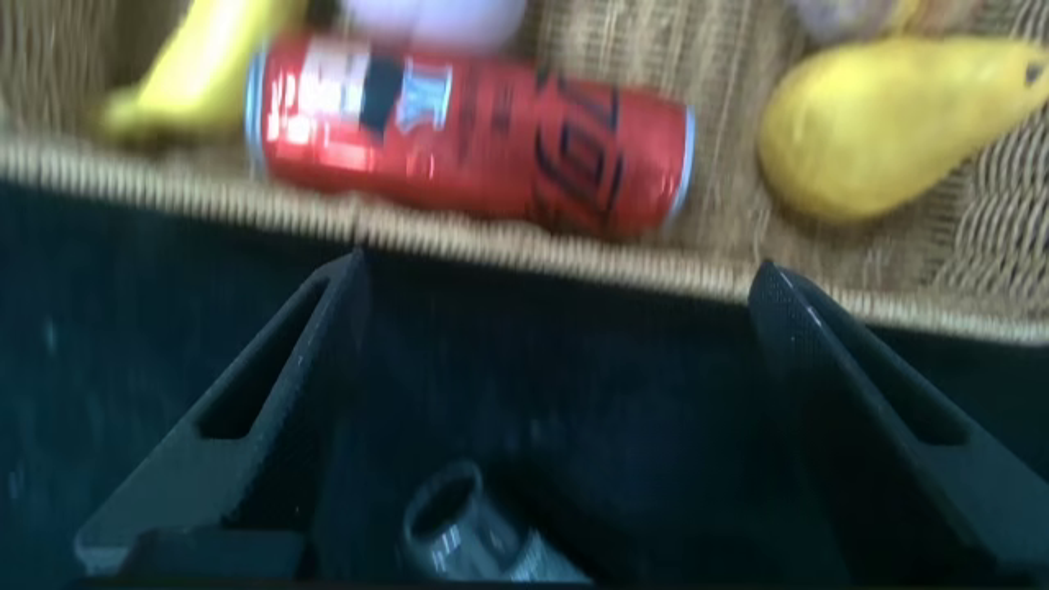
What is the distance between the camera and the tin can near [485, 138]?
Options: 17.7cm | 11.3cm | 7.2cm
17.7cm
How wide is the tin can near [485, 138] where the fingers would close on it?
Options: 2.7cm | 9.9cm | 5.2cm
5.2cm
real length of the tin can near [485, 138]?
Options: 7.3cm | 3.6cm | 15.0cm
15.0cm
